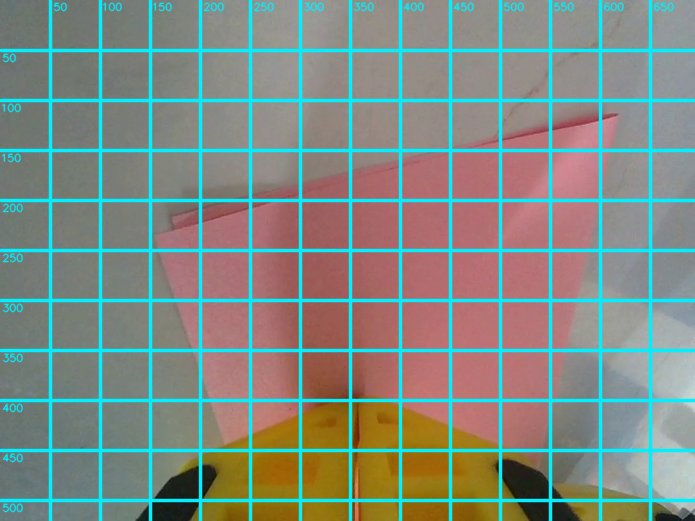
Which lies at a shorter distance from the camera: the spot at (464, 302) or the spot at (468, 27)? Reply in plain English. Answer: I'd say the spot at (468, 27).
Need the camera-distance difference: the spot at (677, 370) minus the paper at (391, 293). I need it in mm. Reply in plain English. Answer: Estimated 122 millimetres.
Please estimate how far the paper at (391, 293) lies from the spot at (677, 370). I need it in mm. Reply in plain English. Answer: I'd say 200 millimetres.
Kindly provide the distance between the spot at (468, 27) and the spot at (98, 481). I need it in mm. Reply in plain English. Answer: 94 millimetres
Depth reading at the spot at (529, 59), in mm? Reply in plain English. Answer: I'd estimate 77 millimetres.
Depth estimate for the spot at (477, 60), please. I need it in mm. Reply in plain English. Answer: Maybe 72 millimetres.
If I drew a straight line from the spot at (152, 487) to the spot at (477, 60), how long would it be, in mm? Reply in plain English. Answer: Approximately 92 millimetres.
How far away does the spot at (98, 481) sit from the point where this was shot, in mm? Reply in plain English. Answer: Estimated at 67 millimetres.
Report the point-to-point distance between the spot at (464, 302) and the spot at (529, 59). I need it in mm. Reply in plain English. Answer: Best guess: 51 millimetres.
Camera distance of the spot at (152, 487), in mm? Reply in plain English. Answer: Roughly 73 millimetres from the viewpoint.
